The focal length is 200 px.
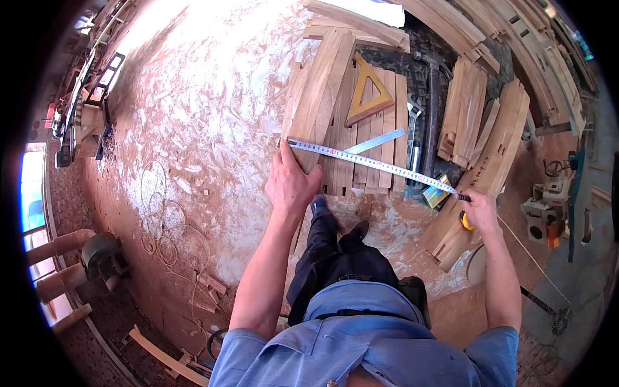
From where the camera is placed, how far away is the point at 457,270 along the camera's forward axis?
4.043 feet

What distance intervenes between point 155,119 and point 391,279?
203.1 cm

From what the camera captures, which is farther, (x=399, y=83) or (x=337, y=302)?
(x=399, y=83)

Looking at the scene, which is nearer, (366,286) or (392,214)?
(366,286)

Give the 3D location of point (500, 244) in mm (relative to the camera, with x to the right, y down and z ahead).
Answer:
(371, 98, 288)

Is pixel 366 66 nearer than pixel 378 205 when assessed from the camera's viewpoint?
Yes

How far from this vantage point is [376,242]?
1.256 m

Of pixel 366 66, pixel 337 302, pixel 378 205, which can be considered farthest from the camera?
pixel 378 205

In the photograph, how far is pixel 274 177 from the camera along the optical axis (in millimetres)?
374

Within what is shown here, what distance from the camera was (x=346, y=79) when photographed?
0.443 m

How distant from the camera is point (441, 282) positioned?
1244 millimetres

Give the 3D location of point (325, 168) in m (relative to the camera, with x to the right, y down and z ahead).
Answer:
(-0.001, -0.070, 0.467)

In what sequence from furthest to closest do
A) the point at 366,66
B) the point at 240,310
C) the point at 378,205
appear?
the point at 378,205, the point at 366,66, the point at 240,310

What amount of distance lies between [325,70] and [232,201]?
114.0 cm

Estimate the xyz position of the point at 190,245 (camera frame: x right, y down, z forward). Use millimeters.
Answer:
(-1102, 386, 1319)

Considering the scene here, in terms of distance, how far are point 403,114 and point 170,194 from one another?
66.67 inches

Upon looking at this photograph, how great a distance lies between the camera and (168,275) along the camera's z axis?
1339 mm

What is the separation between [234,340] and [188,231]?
4.706 ft

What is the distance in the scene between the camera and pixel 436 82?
0.453 m

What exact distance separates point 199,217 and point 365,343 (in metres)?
1.480

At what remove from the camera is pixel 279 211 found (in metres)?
0.356

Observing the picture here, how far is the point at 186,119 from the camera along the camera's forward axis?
3.832 feet

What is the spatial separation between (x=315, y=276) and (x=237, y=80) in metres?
1.374
